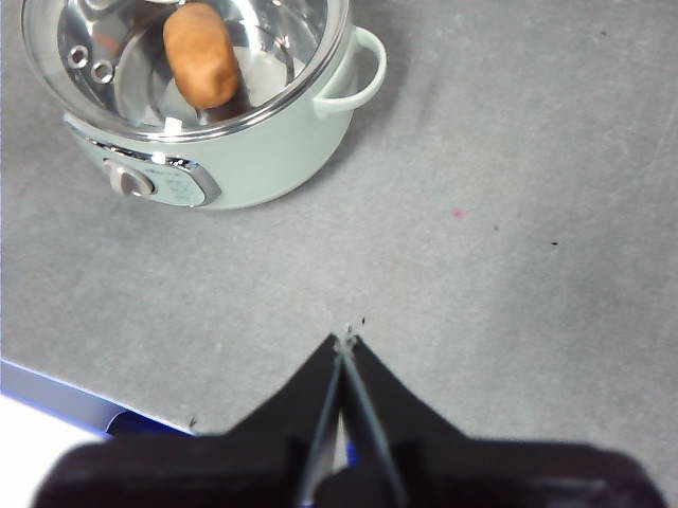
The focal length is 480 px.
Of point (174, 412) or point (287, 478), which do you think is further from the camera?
point (174, 412)

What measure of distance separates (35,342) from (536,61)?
544 millimetres

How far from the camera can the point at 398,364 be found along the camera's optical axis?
0.406m

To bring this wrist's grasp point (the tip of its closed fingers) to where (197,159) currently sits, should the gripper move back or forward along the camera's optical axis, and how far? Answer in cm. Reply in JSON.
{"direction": "forward", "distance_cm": 20.6}

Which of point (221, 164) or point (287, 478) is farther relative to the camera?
point (221, 164)

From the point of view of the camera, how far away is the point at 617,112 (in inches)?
18.55

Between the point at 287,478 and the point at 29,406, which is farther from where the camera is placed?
the point at 29,406

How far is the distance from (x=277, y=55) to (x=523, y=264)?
30.1 centimetres

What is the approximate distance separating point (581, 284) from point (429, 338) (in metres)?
0.143

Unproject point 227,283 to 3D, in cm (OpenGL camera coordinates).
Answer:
(-10.8, -2.8, -43.0)

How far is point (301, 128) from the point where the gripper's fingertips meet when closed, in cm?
25.7

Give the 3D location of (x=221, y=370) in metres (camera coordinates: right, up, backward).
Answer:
(-0.107, -0.101, -0.407)

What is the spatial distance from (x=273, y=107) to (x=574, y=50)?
348 mm

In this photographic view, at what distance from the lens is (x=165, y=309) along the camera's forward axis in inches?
16.66

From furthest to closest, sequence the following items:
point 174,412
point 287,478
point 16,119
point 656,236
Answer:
point 16,119
point 656,236
point 174,412
point 287,478

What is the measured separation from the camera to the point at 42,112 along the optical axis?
48.6 cm

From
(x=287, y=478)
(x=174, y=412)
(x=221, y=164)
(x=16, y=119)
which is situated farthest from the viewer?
(x=16, y=119)

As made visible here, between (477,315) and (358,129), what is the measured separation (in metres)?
0.213

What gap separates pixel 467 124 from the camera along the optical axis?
47.2cm

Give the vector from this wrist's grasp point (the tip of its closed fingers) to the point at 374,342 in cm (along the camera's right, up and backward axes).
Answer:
(2.3, -5.2, -27.8)

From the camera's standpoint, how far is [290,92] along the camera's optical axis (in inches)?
12.92

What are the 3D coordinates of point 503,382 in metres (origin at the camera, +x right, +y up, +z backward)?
(0.130, -0.109, -0.399)

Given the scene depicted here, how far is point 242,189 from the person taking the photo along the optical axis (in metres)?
0.390

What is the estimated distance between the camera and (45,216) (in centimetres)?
45.1

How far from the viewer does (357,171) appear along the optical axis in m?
0.460

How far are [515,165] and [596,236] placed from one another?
0.098 m

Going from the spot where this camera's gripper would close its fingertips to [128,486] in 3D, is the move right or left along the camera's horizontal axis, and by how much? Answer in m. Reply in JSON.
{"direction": "left", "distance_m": 0.024}
